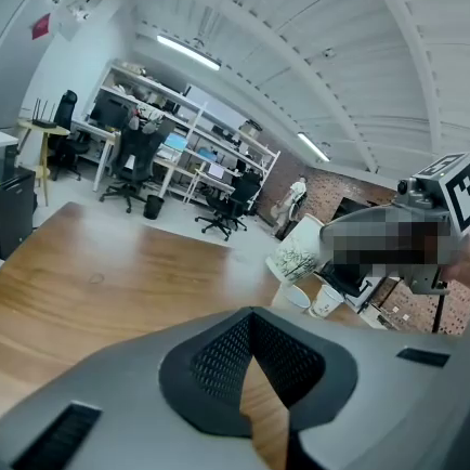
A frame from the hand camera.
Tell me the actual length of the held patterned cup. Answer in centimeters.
7.9 cm
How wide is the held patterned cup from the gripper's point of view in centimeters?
5.5 cm
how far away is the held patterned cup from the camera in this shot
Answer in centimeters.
19.3 cm
